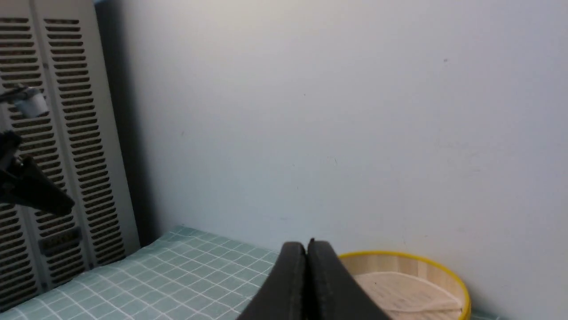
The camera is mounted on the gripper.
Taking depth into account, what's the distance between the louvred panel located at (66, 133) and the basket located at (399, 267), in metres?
0.845
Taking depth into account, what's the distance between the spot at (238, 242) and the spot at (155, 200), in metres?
0.346
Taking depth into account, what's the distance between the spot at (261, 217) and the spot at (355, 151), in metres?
0.315
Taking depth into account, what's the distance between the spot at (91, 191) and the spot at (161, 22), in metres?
0.472
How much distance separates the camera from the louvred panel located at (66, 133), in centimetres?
100.5
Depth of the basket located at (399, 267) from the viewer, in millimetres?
723
